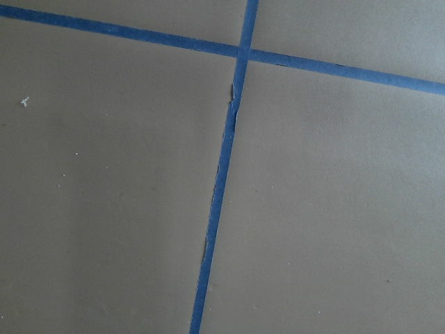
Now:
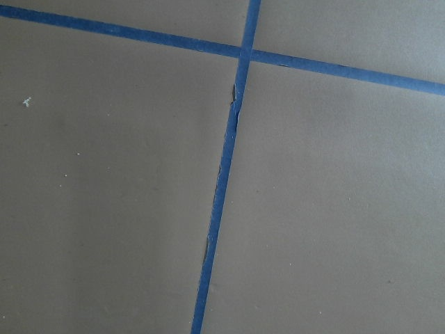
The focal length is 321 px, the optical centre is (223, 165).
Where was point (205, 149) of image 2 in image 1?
[203, 148]
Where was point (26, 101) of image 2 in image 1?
[23, 101]
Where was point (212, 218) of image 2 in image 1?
[210, 217]
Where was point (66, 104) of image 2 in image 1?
[64, 104]
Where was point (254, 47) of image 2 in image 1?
[252, 47]
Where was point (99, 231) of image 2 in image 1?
[98, 231]
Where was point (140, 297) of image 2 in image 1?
[139, 297]
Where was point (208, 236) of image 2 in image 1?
[206, 236]
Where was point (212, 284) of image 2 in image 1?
[210, 284]
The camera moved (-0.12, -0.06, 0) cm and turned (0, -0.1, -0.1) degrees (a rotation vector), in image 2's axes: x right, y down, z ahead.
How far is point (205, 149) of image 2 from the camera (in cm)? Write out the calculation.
In image 1: (203, 148)
Lens distortion: small
Without the rotation = (203, 148) rotated by (0, 0.1, 0.1) degrees = (204, 148)
Shift in x = 204 − 205 = -1 px, too small to triangulate
Estimated depth ≈ 30.2 cm
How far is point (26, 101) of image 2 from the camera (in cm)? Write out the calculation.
In image 1: (23, 101)
Lens distortion: small
Without the rotation = (23, 101) rotated by (0, 0.1, 0.1) degrees = (24, 101)
Shift in x = 24 − 26 = -2 px, too small to triangulate
Estimated depth ≈ 29.4 cm
